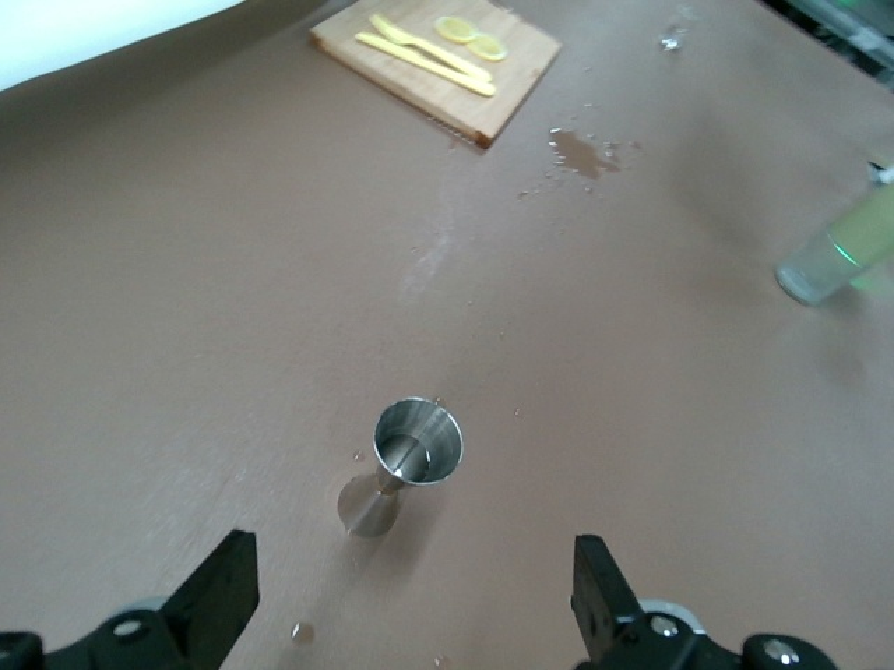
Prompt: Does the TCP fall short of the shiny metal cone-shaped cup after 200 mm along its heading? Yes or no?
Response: no

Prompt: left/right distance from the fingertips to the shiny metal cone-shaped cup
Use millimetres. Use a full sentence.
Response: Centering the tool tip on the shiny metal cone-shaped cup calls for a sideways translation of 10 mm to the left.

